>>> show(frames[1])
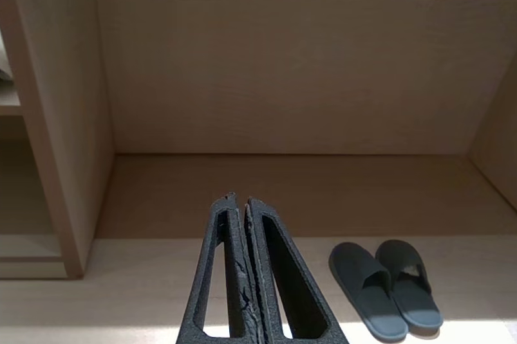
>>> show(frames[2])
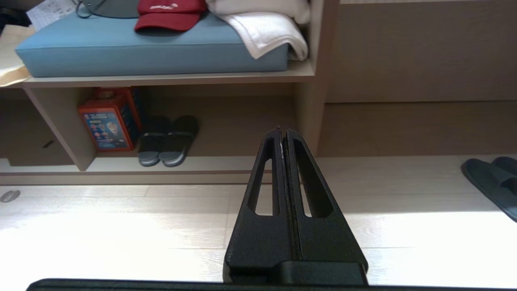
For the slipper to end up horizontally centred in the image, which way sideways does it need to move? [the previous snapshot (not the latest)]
left
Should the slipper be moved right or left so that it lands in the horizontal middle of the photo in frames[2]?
right
